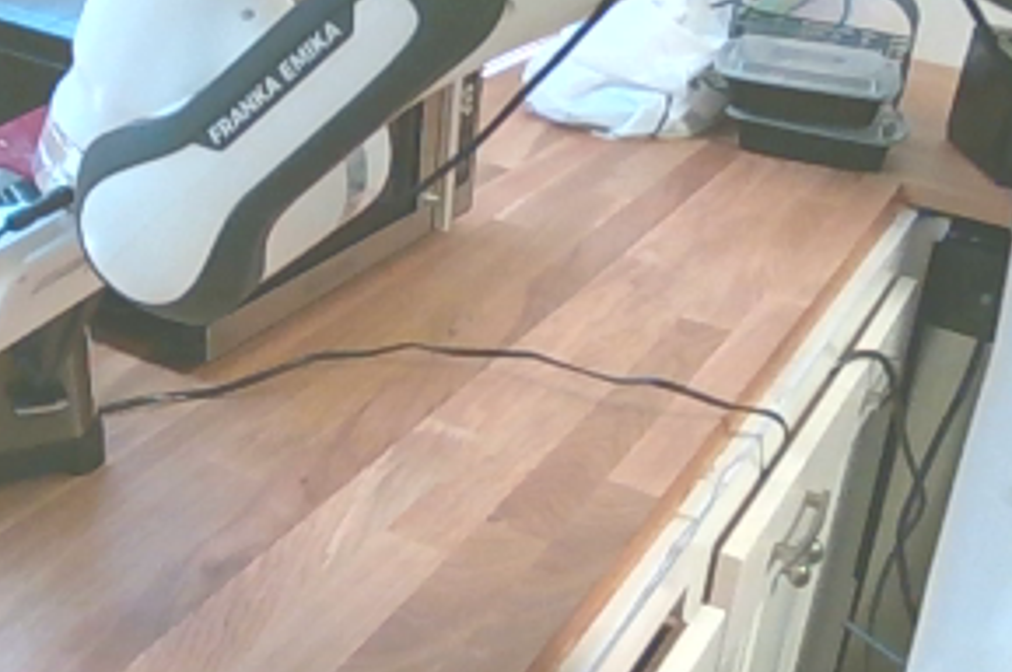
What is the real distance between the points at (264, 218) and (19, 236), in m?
0.195
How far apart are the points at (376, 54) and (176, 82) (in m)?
0.180
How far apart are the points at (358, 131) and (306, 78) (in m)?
0.030
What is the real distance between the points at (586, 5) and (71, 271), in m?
0.368
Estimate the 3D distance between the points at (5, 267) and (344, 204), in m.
0.186
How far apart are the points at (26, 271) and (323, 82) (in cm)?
25.1
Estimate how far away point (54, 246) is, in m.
0.757
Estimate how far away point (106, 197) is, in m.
0.632
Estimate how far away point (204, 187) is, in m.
0.615
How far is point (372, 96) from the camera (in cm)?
57.5
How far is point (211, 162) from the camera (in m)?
0.610
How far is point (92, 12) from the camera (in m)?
0.705
